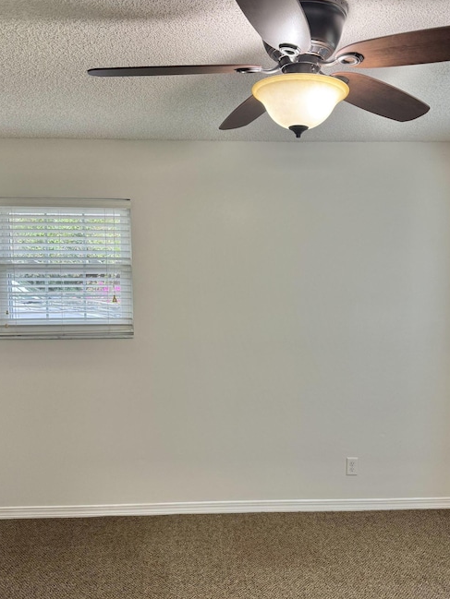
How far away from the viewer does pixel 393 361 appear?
131 inches

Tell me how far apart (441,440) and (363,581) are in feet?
4.08

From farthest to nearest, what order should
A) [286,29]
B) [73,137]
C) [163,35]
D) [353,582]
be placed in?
[73,137], [353,582], [163,35], [286,29]

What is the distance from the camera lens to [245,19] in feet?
5.47

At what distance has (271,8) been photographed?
1140 millimetres

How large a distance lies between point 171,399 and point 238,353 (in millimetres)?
550

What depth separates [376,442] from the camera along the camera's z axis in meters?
3.34

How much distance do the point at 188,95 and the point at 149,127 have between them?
2.00 feet

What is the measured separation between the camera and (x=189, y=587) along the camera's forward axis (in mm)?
2473

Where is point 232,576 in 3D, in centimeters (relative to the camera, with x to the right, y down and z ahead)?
(4, 147, 256)

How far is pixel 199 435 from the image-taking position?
10.9 ft

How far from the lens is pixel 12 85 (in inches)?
90.0

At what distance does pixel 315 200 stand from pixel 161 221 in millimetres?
1029

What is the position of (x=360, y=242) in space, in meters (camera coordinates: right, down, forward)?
(0.91, -0.38, 3.29)

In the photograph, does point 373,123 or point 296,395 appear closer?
point 373,123

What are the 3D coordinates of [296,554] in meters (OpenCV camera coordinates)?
(0.41, 1.47, 2.78)

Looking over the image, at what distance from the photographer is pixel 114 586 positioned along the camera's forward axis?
249cm

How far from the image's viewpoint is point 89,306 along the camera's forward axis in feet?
10.6

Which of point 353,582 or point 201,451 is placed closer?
point 353,582

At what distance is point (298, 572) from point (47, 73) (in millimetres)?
2728

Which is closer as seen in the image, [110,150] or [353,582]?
[353,582]

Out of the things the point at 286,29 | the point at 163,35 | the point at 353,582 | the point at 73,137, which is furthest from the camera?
the point at 73,137

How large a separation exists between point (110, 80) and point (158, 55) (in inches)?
14.1
